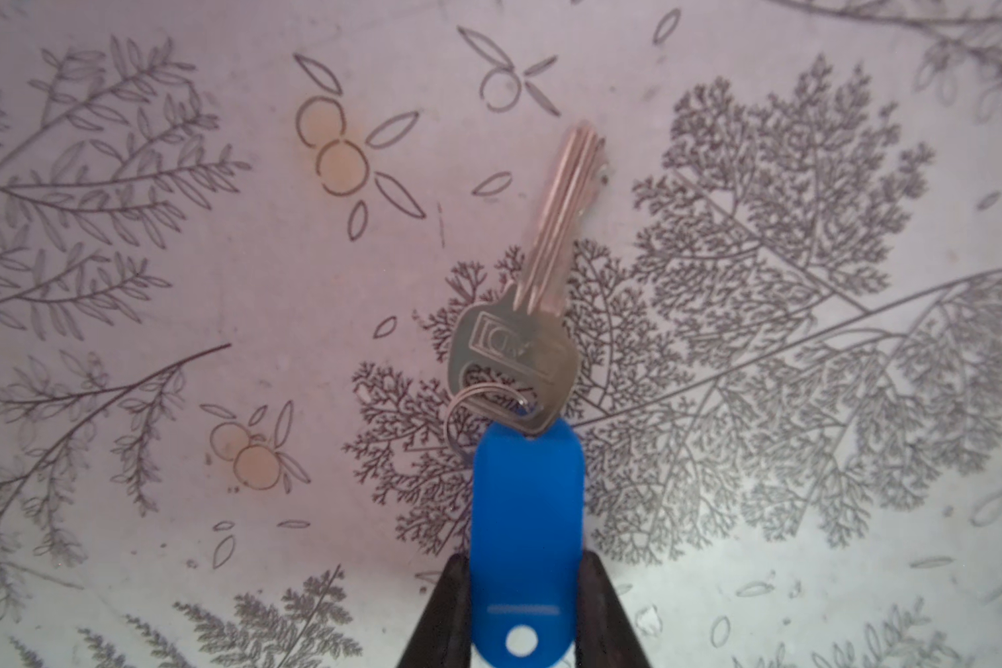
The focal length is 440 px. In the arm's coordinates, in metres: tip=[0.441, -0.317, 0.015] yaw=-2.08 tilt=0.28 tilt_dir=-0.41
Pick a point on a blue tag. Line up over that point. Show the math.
Blue tag: at (527, 474)
Spot straight below the gripper: (520, 578)
Offset right in the image: about 0.001 m
Offset up in the image: about 0.025 m
Image right, in the arm's axes = (cos(yaw), sin(yaw)) = (cos(-2.08), sin(-2.08)) = (-0.487, -0.873)
Image up, in the arm's axes = (-sin(yaw), cos(yaw)) = (0.873, -0.487)
Move = offset right * image right + offset up * image up = 0.001 * (-0.487, -0.873) + 0.025 * (0.873, -0.487) = (0.021, -0.013) m
New position = tip + move = (0.441, -0.317) + (0.021, -0.013) = (0.462, -0.330) m
Length of the move = sqrt(0.021^2 + (-0.013)^2) = 0.025 m
Lined up already (within 0.02 m)? 0.025 >= 0.02, so no
